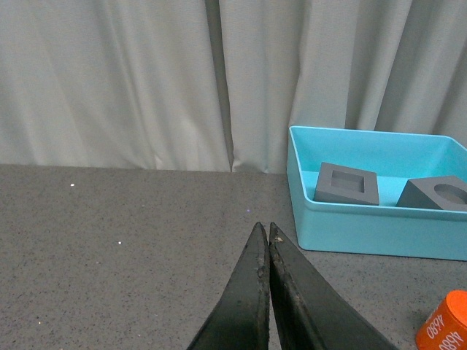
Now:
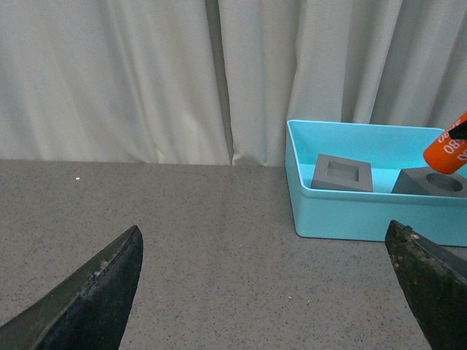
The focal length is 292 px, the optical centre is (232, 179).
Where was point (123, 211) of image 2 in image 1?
[119, 220]
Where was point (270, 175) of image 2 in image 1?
[271, 183]
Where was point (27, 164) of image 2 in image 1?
[20, 169]
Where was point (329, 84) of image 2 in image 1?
[333, 89]
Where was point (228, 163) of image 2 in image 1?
[227, 170]
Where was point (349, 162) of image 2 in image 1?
[353, 172]
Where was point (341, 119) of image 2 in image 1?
[345, 126]
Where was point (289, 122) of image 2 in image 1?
[291, 128]
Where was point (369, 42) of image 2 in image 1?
[376, 47]
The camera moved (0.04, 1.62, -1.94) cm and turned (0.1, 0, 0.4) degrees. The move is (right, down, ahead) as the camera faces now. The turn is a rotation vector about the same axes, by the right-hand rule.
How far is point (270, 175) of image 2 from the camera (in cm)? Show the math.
In image 1: (271, 183)
Lens distortion: small
Corrected for the turn = (271, 183) rotated by (-0.1, 0, -0.4) degrees = (271, 183)
Disparity in y = 183 - 175 = 8 px, too small to triangulate
Depth by eye ≈ 61.6 cm
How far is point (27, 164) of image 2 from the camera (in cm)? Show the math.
In image 1: (20, 169)
Lens distortion: small
Corrected for the turn = (20, 169) rotated by (-0.1, 0, -0.4) degrees = (20, 171)
Disparity in x = 20 - 27 = -7 px, too small to triangulate
Depth by eye ≈ 62.9 cm
